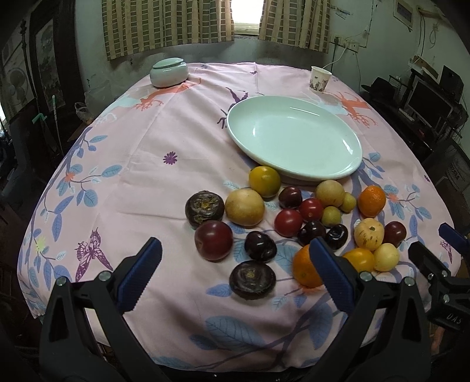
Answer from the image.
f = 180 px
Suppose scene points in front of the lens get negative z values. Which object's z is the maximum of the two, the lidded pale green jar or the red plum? the red plum
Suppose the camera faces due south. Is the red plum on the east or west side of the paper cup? east
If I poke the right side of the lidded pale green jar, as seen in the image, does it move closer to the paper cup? no
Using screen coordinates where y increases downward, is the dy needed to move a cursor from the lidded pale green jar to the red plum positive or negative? positive
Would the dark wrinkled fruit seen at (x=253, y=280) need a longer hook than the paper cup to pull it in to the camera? no
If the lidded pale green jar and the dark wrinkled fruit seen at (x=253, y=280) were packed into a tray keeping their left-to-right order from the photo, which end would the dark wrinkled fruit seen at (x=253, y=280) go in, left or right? right
